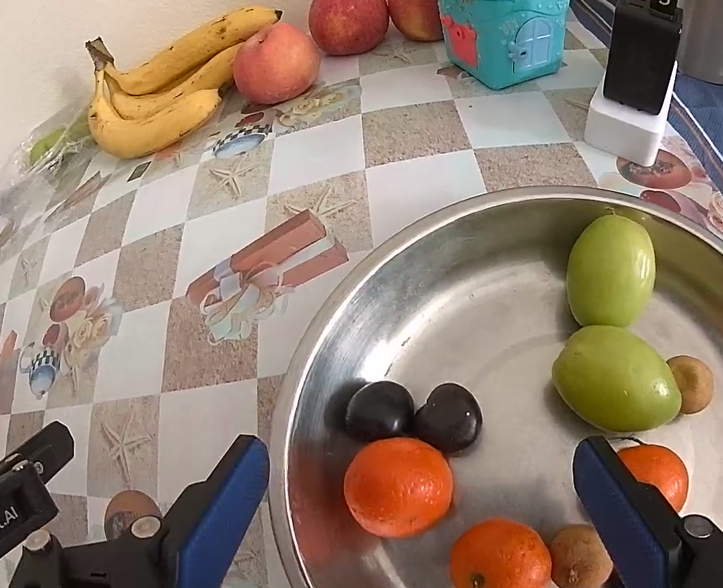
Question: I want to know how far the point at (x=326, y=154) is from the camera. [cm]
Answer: Around 26.8 cm.

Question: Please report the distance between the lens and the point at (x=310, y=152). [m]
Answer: Around 0.274 m.

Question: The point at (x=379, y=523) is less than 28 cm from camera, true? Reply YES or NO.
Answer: YES.

